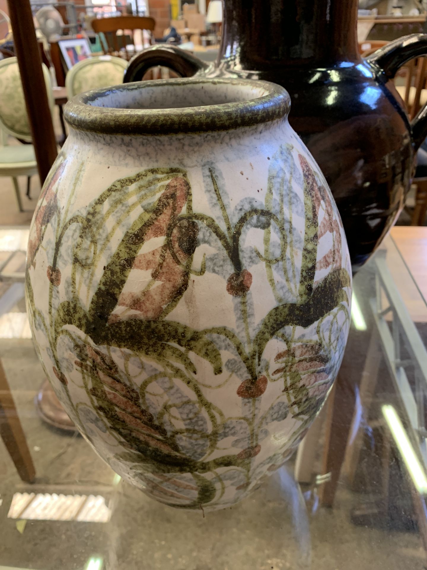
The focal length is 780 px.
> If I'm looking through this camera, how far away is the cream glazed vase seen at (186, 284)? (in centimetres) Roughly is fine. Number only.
47
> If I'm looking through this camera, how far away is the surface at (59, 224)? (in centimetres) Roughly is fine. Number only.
50
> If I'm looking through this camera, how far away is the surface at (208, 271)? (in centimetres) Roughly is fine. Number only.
47
